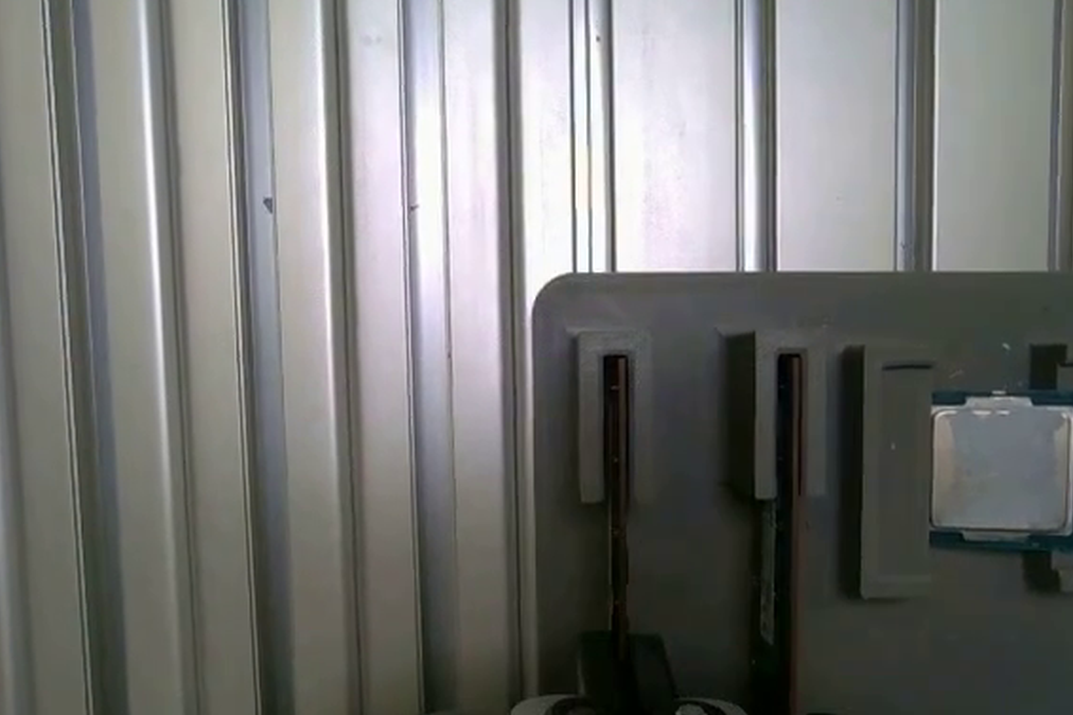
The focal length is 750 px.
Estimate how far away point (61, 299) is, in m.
0.172
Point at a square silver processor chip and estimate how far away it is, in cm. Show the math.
Location: (1009, 466)
Edge pixels: (1009, 394), (1009, 547)
Apparent size = 547 − 394 = 153 px
Physical size ≈ 3.5 cm
Distance = focal length × physical size ÷ apparent size = 750 × 3.5 ÷ 153 = 17.2 cm
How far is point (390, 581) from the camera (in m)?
0.179
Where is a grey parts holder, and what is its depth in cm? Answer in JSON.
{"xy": [1017, 664], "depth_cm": 18.0}
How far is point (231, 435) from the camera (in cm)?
17.6
